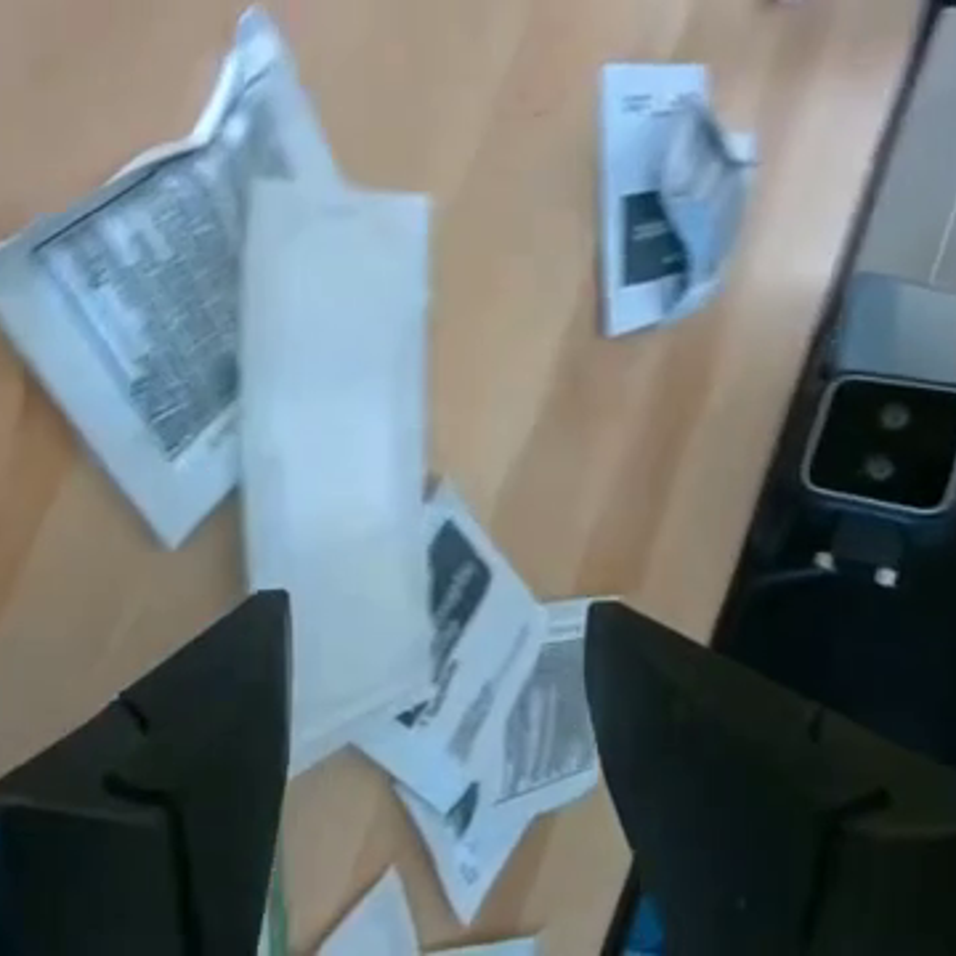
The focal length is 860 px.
[request] If the printed square packet at (131, 317) is struck on the side facing away from the long pale strip packet at (330, 436), which way does it get knocked from the camera's view, right or left?
A: left B: right
[reply] B
[request] If the image were rotated by 180 degrees, would the printed square packet at (131, 317) lie to the left or right of the long pale strip packet at (330, 436)?
A: left B: right
[reply] B
